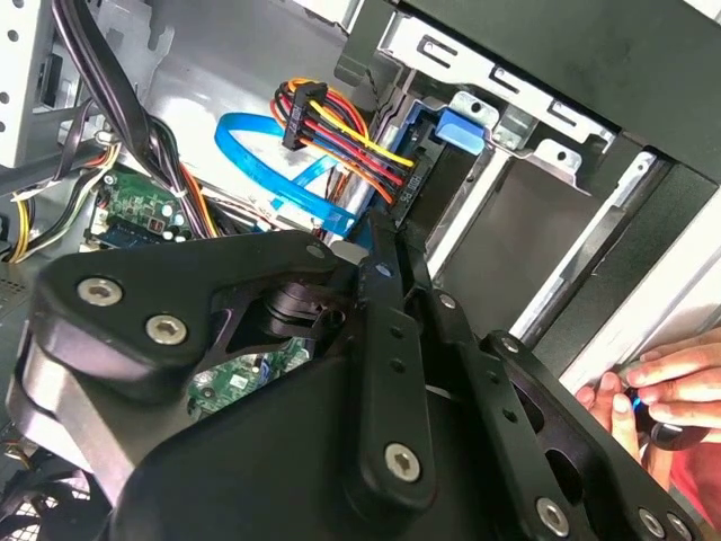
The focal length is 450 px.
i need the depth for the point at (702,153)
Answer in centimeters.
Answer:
14.2 centimeters
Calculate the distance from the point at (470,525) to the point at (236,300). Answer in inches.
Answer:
2.3 inches
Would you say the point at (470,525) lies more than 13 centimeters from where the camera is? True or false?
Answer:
false
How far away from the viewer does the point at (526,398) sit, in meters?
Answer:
0.108 meters
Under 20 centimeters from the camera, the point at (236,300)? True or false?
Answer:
true
